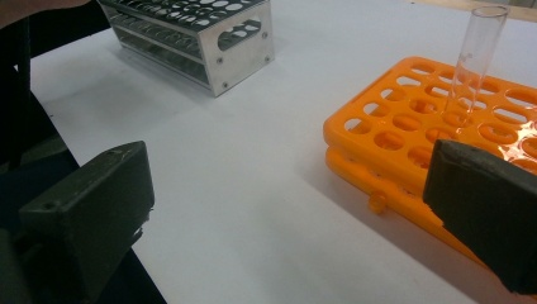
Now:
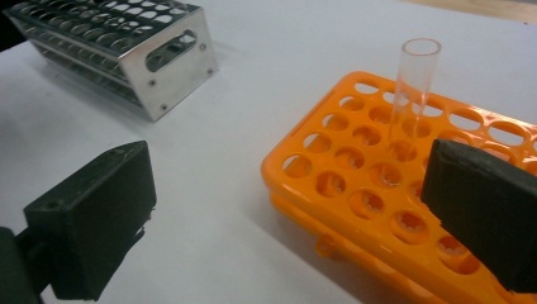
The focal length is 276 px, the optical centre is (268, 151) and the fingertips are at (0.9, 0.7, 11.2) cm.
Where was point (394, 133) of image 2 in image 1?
[450, 105]
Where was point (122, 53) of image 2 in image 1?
[201, 29]
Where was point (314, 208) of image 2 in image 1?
[375, 158]
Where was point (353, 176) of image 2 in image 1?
[411, 136]
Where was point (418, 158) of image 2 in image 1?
[474, 126]
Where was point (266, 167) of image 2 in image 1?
[329, 125]
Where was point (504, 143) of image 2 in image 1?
out of view
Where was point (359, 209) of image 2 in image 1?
[418, 161]
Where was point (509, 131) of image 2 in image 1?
out of view
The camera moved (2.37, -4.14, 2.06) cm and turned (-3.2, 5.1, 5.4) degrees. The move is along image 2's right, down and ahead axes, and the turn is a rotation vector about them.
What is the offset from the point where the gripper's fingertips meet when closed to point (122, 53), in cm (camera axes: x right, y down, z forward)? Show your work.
Same point in image 1: (201, 29)
Lens distortion: small
Without the rotation = (201, 29) rotated by (3.2, -5.1, -5.4) degrees = (159, 15)
Disparity in y = 15 − 53 = -38 px
Pixels from centre = 15 − 151 = -136 px
Depth = (focal length × move down − pixels from centre × move ahead) ÷ disparity = (276 × (-4.14) − (-136) × 2.06) ÷ (-38) = (-1142.64 − (-280.16)) ÷ (-38) = -862.48 ÷ (-38) = 22.7 cm
Right of the camera = (x − centre x) × depth ÷ focal length = (122 − 268) × 22.7 ÷ 276 = -12.0 cm
Down from the camera = (y − centre y) × depth ÷ focal length = (53 − 151) × 22.7 ÷ 276 = -8.1 cm
Offset = (right, down, depth) − fingertips = (-12.0, -8.1, 22.7) − (0.9, 0.7, 11.2) = (-12.9, -8.8, 11.5) cm
Between the fingers? no
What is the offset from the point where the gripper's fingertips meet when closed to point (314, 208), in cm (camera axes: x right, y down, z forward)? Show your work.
Same point in image 1: (375, 158)
Lens distortion: small
Without the rotation = (375, 158) rotated by (3.2, -5.1, -5.4) degrees = (347, 134)
Disparity in y = 134 − 208 = -74 px
Pixels from centre = 134 − 151 = -17 px
Depth = (focal length × move down − pixels from centre × move ahead) ÷ disparity = (276 × (-4.14) − (-17) × 2.06) ÷ (-74) = (-1142.64 − (-35.02)) ÷ (-74) = -1107.62 ÷ (-74) = 15.0 cm
Right of the camera = (x − centre x) × depth ÷ focal length = (314 − 268) × 15.0 ÷ 276 = 2.5 cm
Down from the camera = (y − centre y) × depth ÷ focal length = (208 − 151) × 15.0 ÷ 276 = 3.1 cm
Offset = (right, down, depth) − fingertips = (2.5, 3.1, 15.0) − (0.9, 0.7, 11.2) = (1.6, 2.4, 3.8) cm
Between the fingers? no
